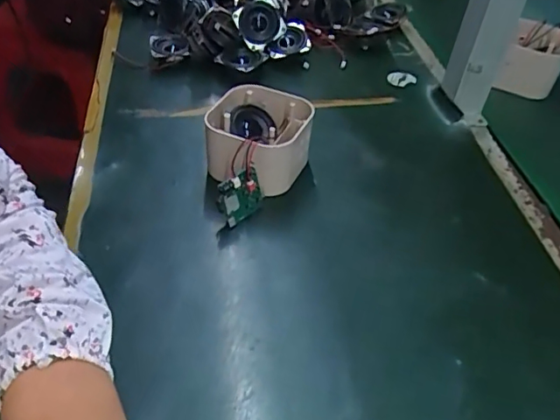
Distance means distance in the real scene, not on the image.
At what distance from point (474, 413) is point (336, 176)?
0.816 feet

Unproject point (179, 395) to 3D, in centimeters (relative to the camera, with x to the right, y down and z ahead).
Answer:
(-6.7, 12.4, 35.2)

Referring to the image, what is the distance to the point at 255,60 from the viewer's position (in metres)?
0.66

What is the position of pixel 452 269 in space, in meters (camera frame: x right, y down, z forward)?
(0.140, 0.049, 0.441)

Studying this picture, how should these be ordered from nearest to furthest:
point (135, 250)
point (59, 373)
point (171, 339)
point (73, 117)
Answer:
point (59, 373) < point (171, 339) < point (135, 250) < point (73, 117)

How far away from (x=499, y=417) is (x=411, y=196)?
0.21 m

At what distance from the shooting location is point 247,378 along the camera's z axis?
1.206 ft

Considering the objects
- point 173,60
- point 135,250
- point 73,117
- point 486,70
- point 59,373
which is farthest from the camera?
point 73,117

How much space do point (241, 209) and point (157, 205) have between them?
7.8cm

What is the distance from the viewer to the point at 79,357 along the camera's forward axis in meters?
0.30

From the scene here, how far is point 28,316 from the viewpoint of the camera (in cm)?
29.9

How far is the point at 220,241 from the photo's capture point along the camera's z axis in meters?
0.46

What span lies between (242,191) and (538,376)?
26.3cm

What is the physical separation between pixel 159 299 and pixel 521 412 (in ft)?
0.86

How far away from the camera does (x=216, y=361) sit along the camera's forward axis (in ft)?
1.23

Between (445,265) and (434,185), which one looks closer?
(445,265)

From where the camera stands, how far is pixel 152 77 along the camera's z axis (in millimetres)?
646

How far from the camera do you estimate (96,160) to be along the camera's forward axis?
0.52 metres

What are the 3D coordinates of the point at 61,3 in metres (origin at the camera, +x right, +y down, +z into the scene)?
(-0.442, -0.420, 1.056)

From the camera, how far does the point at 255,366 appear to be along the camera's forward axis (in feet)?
1.23

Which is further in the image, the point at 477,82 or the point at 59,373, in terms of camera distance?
the point at 477,82

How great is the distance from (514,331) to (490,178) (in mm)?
180

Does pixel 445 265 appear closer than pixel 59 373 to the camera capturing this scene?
No
